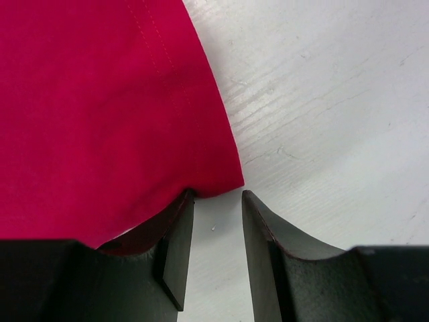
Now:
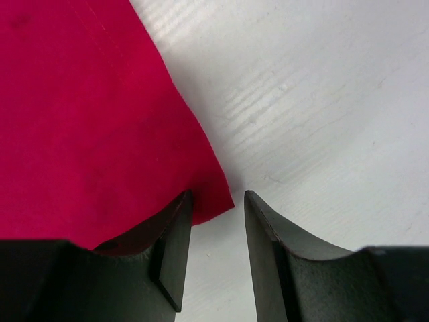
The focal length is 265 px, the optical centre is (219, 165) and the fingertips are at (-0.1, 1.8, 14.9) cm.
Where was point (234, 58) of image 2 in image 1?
[260, 18]
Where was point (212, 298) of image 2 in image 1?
[212, 276]
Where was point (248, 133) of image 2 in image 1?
[265, 101]
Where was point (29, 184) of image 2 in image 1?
[31, 137]
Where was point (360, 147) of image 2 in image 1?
[375, 127]
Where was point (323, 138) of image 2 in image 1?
[340, 114]
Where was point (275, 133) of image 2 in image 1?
[293, 103]
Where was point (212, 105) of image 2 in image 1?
[232, 67]
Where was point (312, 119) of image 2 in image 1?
[332, 92]
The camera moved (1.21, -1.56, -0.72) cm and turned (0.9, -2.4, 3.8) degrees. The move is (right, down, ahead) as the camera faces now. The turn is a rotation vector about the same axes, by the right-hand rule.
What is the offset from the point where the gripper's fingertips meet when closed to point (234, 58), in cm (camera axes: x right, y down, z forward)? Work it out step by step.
Match in image 1: (260, 18)
Lens distortion: small
Corrected for the turn = (260, 18) rotated by (-0.9, 2.4, -3.8) degrees = (261, 20)
Disparity in y = 20 − 58 = -38 px
Pixels from centre = 20 − 165 = -145 px
Depth = (focal length × move down − pixels from centre × move ahead) ÷ disparity = (265 × (-1.56) − (-145) × (-0.72)) ÷ (-38) = (-413.4 − 104.4) ÷ (-38) = -517.8 ÷ (-38) = 13.6 cm
Right of the camera = (x − centre x) × depth ÷ focal length = (234 − 219) × 13.6 ÷ 265 = 0.8 cm
Down from the camera = (y − centre y) × depth ÷ focal length = (58 − 165) × 13.6 ÷ 265 = -5.5 cm
Offset = (right, down, depth) − fingertips = (0.8, -5.5, 13.6) − (-0.1, 1.8, 14.9) = (0.9, -7.3, -1.3) cm
Between the fingers? no
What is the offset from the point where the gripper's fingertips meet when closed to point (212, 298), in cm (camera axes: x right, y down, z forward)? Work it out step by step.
Match in image 1: (212, 276)
Lens distortion: small
Corrected for the turn = (212, 276) rotated by (-0.9, 2.4, -3.8) degrees = (231, 281)
Disparity in x = 231 − 212 = 19 px
Pixels from centre = 231 − 219 = 12 px
Depth = (focal length × move right − pixels from centre × move ahead) ÷ disparity = (265 × 1.21 − 12 × (-0.72)) ÷ 19 = (320.65 − (-8.64)) ÷ 19 = 329.29 ÷ 19 = 17.3 cm
Right of the camera = (x − centre x) × depth ÷ focal length = (212 − 219) × 17.3 ÷ 265 = -0.5 cm
Down from the camera = (y − centre y) × depth ÷ focal length = (298 − 165) × 17.3 ÷ 265 = 8.7 cm
Offset = (right, down, depth) − fingertips = (-0.5, 8.7, 17.3) − (-0.1, 1.8, 14.9) = (-0.4, 6.9, 2.4) cm
Between the fingers? no
